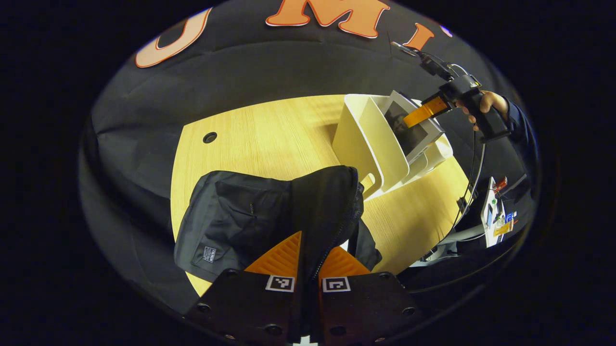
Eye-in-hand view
Question: how far is it the wooden table located at (270, 137) to the point at (368, 135)
Use centimetres. Number only.
Answer: 30.2

Question: How far does the camera sit from the wooden table located at (270, 137) (centimetres)? Number only.
Answer: 47.2

Question: does the camera sit more than 50 centimetres from the point at (368, 135)
Answer: no

Question: i need the depth for the point at (430, 173)
Use centimetres. Number only.
Answer: 44.0

Question: Does the camera see the point at (260, 279) from a shorter distance than the point at (306, 140)?
Answer: yes

Question: what is distance of the point at (373, 143) to the camera
Use centimetres. Number only.
Answer: 38.3

Question: How far from the camera would you say the point at (304, 143) is (centimetres)? Number only.
Answer: 46.4

